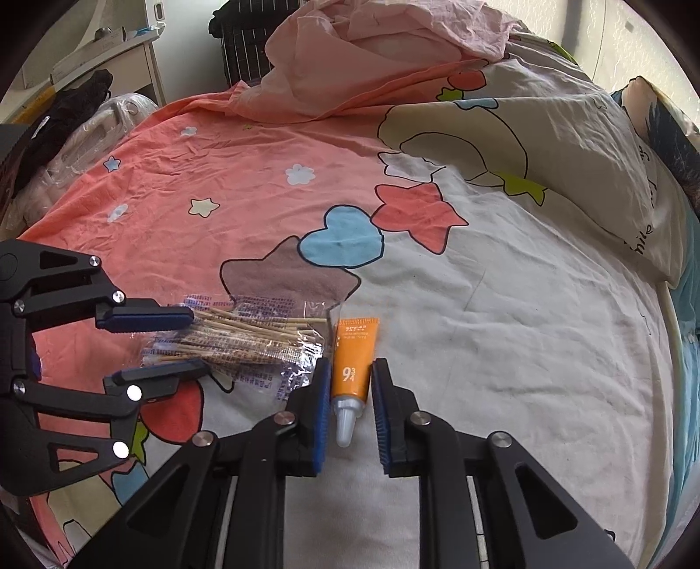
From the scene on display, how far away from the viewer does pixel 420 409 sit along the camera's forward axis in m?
0.126

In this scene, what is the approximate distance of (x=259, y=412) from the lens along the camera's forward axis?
124 millimetres

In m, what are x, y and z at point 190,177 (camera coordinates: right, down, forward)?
(-0.181, -0.138, 0.243)

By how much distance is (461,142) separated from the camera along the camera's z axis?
0.831 ft

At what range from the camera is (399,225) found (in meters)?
0.194

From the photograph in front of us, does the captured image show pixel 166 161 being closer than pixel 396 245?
No

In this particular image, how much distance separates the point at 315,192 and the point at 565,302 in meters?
0.224

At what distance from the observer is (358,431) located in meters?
0.121

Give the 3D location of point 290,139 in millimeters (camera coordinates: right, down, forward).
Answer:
(-68, -182, 261)

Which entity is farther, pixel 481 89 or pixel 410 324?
pixel 481 89

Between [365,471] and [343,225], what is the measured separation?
161 millimetres

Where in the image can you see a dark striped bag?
(243, 39)

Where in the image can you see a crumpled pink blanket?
[372,52]

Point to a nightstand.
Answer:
[104,57]

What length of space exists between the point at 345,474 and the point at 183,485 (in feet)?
0.260

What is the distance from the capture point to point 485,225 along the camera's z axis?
19.6cm

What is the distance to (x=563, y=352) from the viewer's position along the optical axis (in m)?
0.138

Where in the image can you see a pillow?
(613,174)

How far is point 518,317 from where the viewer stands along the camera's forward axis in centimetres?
15.3

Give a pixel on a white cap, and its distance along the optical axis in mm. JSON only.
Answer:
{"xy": [346, 423], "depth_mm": 105}

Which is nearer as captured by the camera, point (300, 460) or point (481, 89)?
point (300, 460)

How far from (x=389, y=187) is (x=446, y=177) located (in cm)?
6.0
